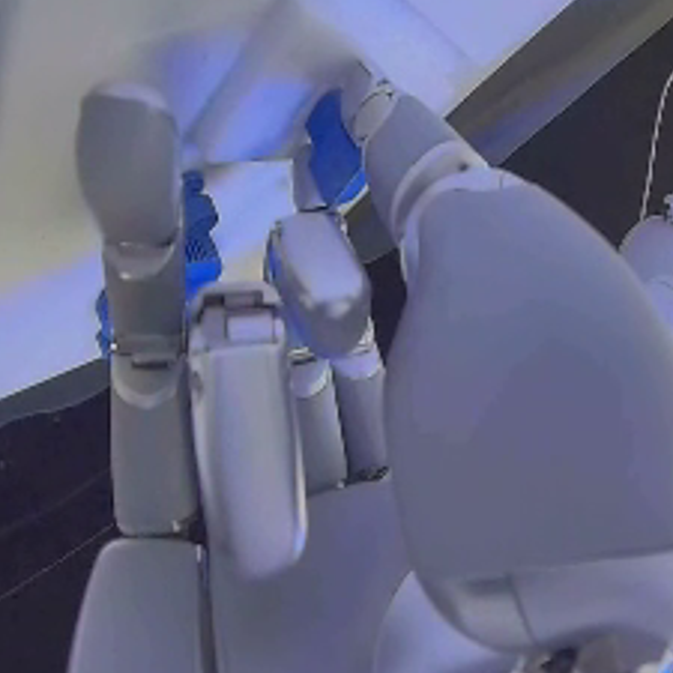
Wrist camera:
Question: Work out which of point (70, 345) and point (387, 7) is closer to the camera.
Answer: Looks like point (387, 7).

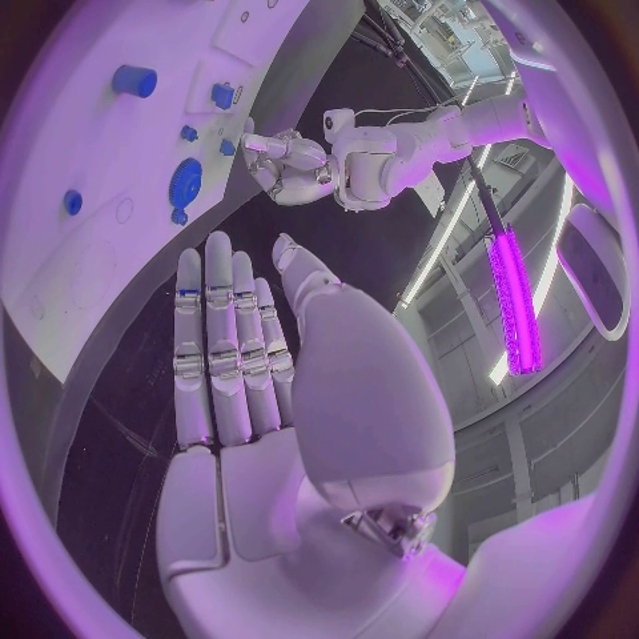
Question: Work out which of point (204, 232) and point (350, 281) is closer to the camera.
Answer: Looks like point (204, 232).

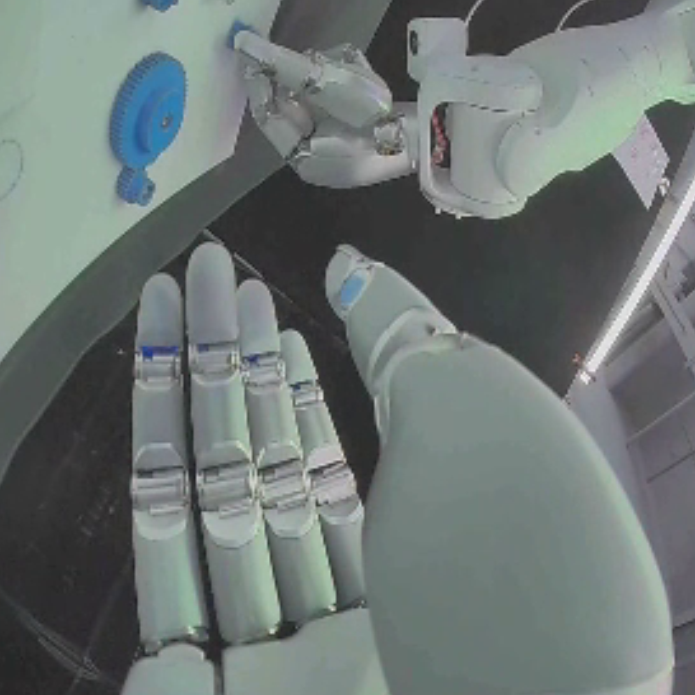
Question: Work out which of point (558, 378) and point (202, 98) is closer to the camera.
Answer: Looks like point (202, 98).

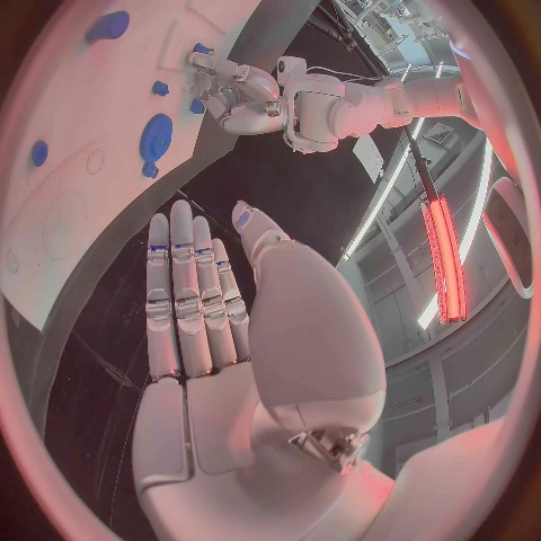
Question: Work out which of point (191, 124) and point (355, 203) is closer to the camera.
Answer: Looks like point (191, 124).

